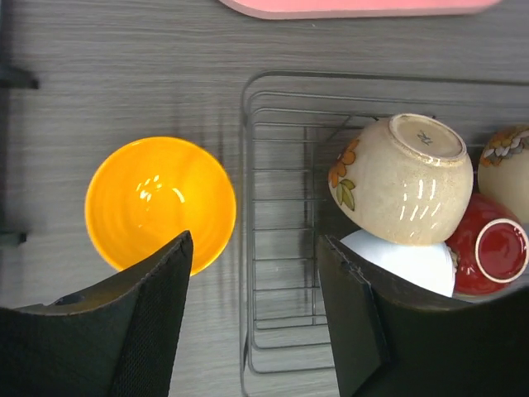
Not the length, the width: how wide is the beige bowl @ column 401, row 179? 3.9 inches
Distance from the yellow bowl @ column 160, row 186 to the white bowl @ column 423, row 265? 9.5 inches
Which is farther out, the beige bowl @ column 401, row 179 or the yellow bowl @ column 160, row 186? the yellow bowl
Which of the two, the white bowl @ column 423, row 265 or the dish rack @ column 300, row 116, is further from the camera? the dish rack
